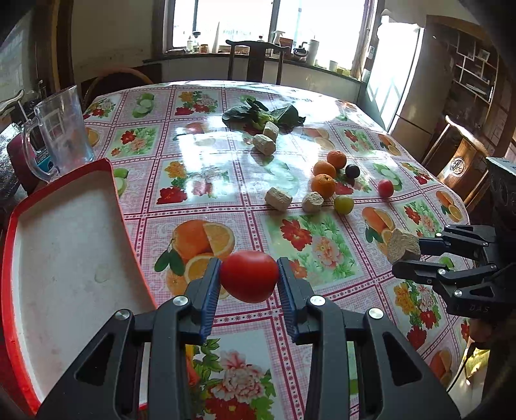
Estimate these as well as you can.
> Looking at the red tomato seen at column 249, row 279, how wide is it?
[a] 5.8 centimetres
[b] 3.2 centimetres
[b] 3.2 centimetres
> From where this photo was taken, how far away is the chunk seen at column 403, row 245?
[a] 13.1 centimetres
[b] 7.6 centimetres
[a] 13.1 centimetres
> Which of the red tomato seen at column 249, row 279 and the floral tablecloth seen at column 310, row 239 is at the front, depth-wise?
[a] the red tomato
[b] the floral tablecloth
[a] the red tomato
